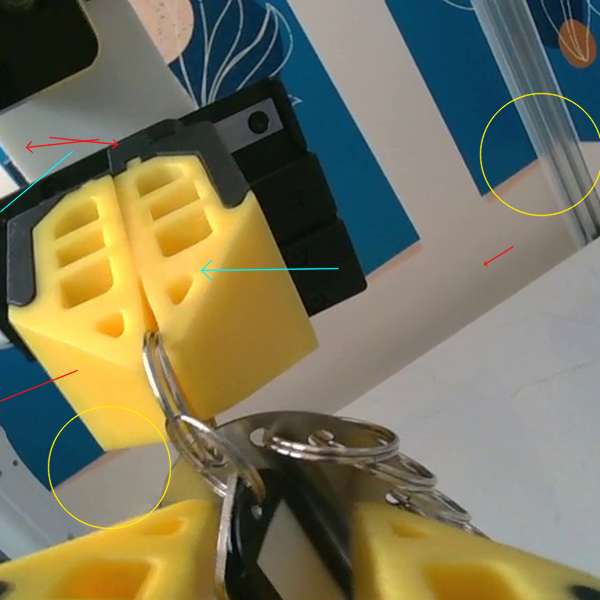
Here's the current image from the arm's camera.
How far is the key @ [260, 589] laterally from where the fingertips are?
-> Left 0.4 centimeters.
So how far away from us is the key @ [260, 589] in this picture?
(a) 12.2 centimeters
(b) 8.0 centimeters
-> b
